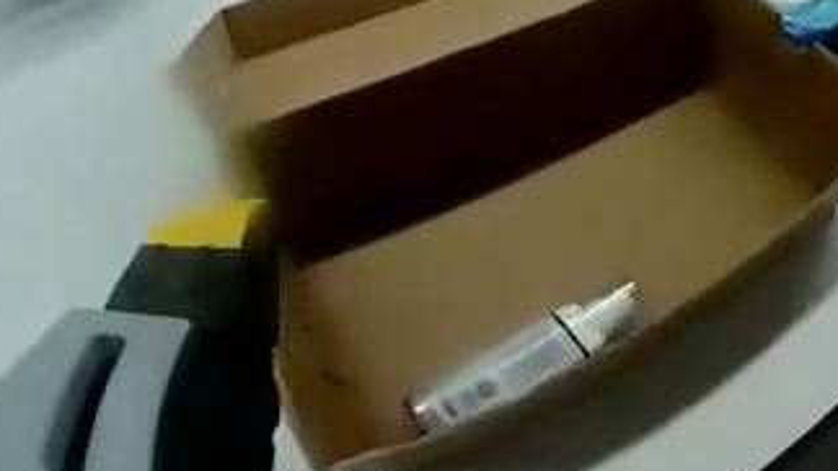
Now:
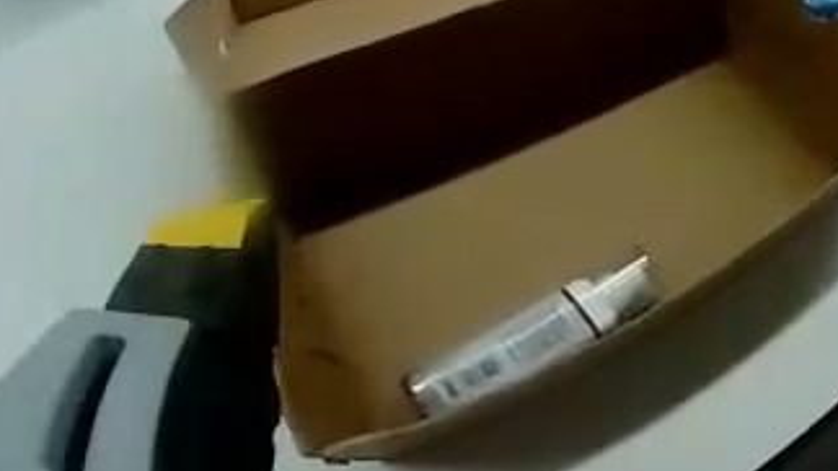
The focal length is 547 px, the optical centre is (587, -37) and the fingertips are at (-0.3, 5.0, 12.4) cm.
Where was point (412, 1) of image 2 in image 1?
[409, 39]
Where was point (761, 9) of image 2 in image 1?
[743, 40]
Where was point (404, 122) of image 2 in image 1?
[402, 157]
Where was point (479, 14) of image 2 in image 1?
[473, 53]
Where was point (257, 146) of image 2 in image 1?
[260, 178]
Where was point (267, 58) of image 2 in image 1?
[268, 99]
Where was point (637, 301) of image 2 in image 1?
[625, 325]
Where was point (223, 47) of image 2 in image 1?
[224, 88]
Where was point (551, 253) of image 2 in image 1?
[543, 278]
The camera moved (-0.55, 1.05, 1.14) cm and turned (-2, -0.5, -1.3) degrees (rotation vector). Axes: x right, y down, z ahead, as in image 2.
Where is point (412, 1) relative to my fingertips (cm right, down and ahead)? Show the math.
Match in image 1: (409, 39)
Lens distortion: too large to triangulate
Estimated depth ≈ 28.0 cm
Right of the camera ≈ -9.3 cm
Down from the camera ≈ 2.0 cm
Offset = (right, down, depth) - fingertips = (-9.3, 2.0, 28.0) - (-0.3, 5.0, 12.4) = (-9.0, -3.0, 15.6) cm
Between the fingers? no
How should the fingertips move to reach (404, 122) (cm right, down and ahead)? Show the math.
Match in image 1: (402, 157)
Lens distortion: too large to triangulate
Estimated depth ≈ 25.4 cm
Right of the camera ≈ -9.1 cm
Down from the camera ≈ 8.0 cm
Offset = (right, down, depth) - fingertips = (-9.1, 8.0, 25.4) - (-0.3, 5.0, 12.4) = (-8.8, 3.0, 13.0) cm
Between the fingers? no
